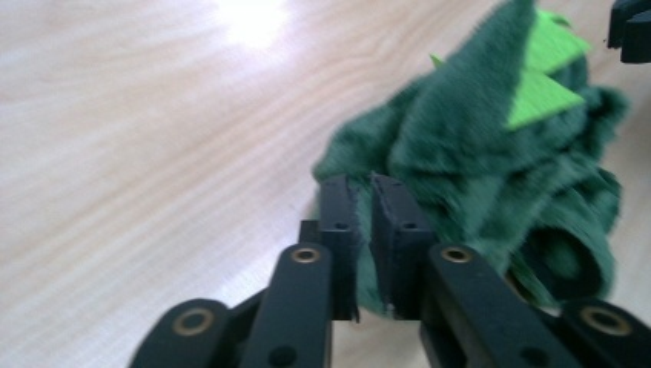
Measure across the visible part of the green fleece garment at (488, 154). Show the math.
Physical span ≈ 13.9 cm
Edge pixels: (319, 162), (603, 149)
Apparent span = √((603 − 319)² + (162 − 149)²) = 284 px
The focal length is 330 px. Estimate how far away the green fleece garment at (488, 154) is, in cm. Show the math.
Depth = focal length × physical span ÷ apparent span = 330 × 13.9 ÷ 284 = 16.2 cm
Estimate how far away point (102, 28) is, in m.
0.236
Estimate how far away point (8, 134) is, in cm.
19.0
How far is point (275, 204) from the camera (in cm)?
18.6
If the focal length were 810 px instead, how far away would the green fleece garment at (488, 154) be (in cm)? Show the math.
Depth = focal length × physical span ÷ apparent span = 810 × 13.9 ÷ 284 = 39.6 cm
